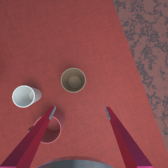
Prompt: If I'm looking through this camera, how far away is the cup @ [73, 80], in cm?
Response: 37.7cm

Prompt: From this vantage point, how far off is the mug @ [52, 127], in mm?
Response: 361mm

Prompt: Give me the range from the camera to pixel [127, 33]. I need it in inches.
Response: 41.8in

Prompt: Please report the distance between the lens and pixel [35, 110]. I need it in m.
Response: 0.366m

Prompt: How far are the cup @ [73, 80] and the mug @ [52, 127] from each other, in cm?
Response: 20.8cm

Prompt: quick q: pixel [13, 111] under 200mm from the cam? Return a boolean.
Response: false

